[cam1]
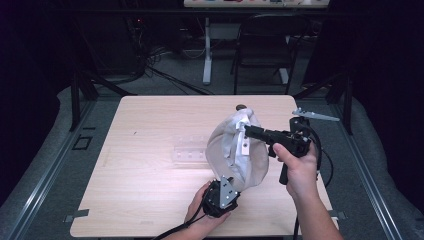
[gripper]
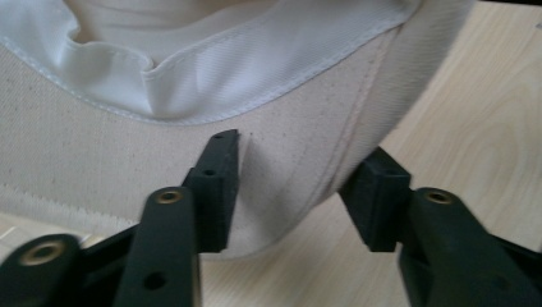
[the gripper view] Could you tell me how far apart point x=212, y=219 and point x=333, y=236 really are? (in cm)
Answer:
10.8
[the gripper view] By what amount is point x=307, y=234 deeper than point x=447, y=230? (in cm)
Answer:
11.0
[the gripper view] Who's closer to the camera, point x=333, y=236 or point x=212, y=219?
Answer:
point x=212, y=219
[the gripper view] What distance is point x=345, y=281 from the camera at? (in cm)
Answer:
14.9
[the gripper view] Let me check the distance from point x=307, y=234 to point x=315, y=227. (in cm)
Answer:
0.7
